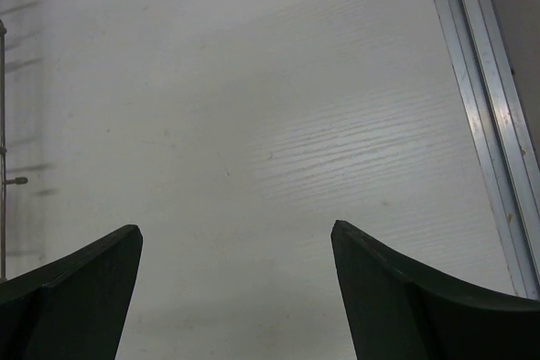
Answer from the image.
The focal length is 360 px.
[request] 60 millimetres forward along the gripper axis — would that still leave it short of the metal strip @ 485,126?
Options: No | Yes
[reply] Yes
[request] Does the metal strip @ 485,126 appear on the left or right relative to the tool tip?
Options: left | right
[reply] right
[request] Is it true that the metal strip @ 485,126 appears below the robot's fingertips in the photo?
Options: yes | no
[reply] no
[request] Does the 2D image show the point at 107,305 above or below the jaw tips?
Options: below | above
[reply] below
